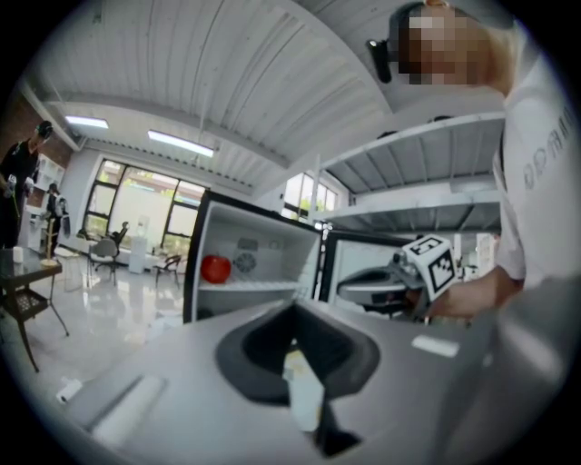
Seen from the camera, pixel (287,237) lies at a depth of 24 in.
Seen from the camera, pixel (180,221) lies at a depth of 115 in.
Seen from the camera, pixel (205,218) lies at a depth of 11 in.
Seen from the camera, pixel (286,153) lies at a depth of 92 in.
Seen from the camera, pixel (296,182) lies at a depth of 163 in.
